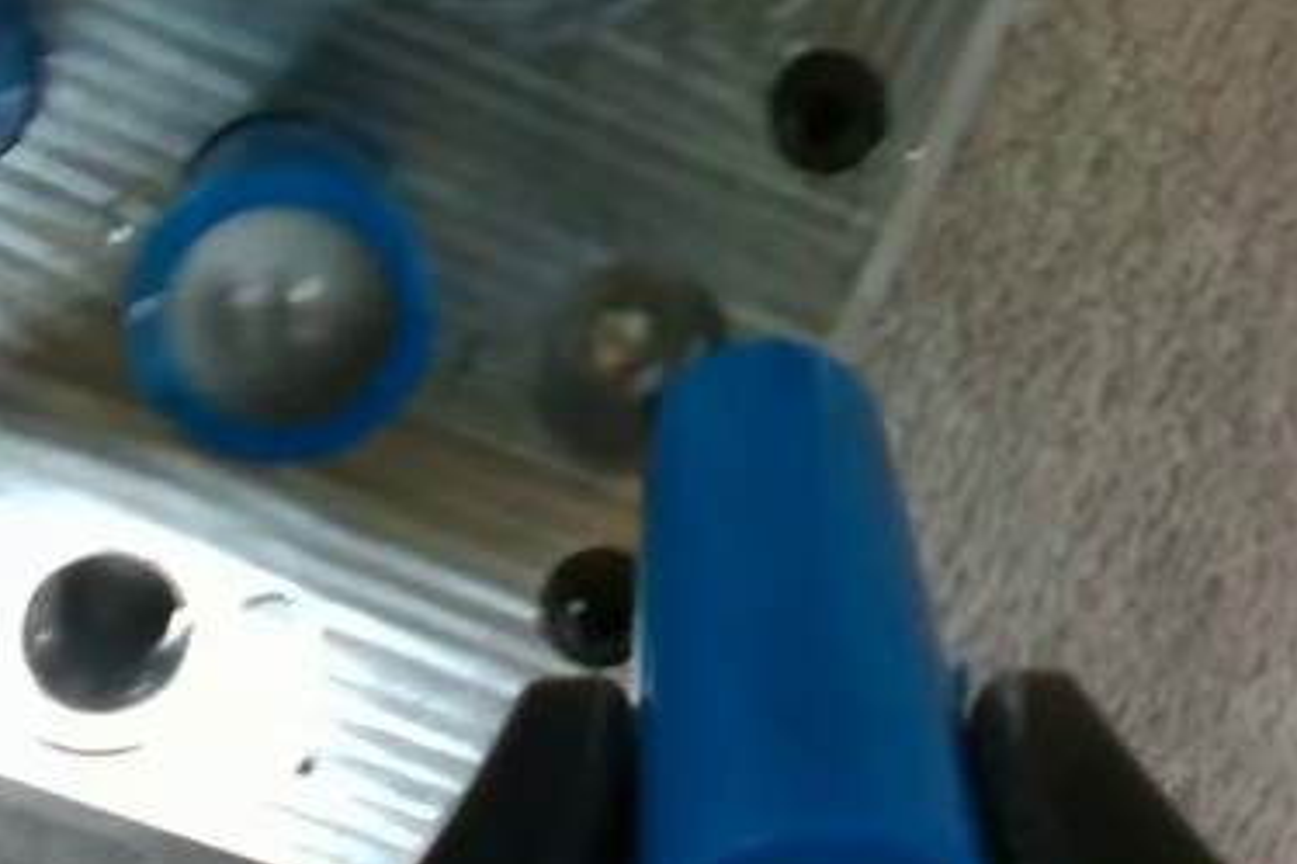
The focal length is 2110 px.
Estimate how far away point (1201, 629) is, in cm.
25.7
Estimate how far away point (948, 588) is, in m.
0.251
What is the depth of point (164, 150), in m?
0.171
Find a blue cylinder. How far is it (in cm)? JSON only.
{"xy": [806, 772], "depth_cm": 8.9}
